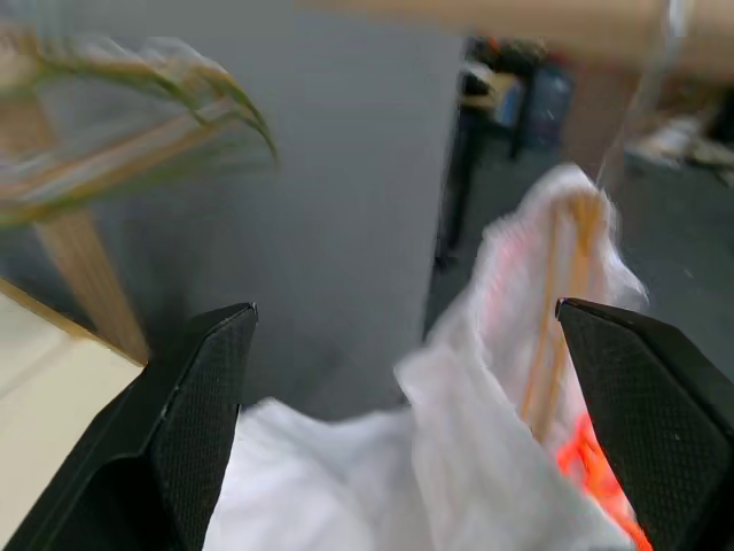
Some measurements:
Distance (the spot at 169,397, the spot at 631,373) (cm): 8
the spot at 646,400 z-depth (cm): 7
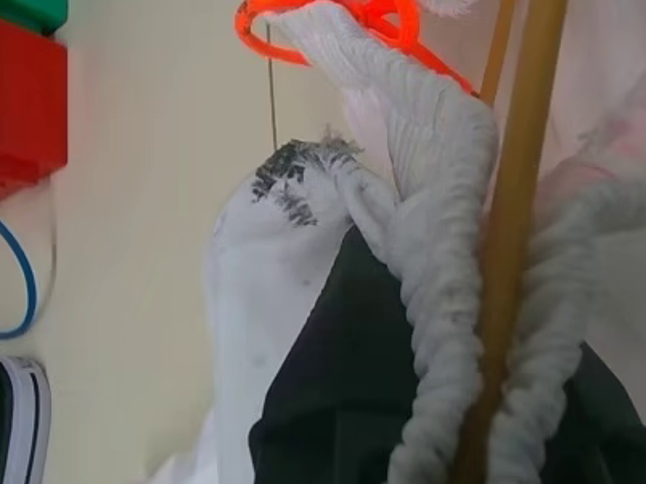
Distance (the spot at 71,354, the spot at 21,383) (cm): 3
the spot at 21,383 z-depth (cm): 42
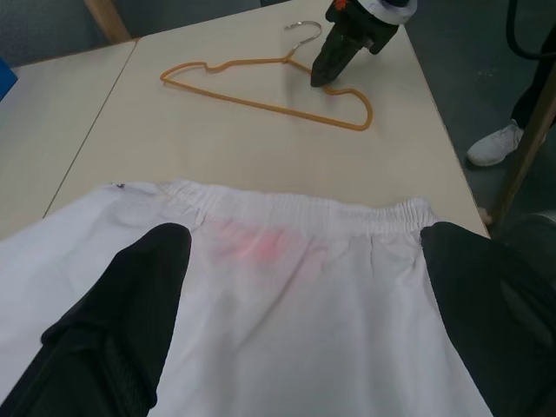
Distance (the spot at 416,387, the spot at 57,288) (cm): 25
the spot at 314,191 z-depth (cm): 27
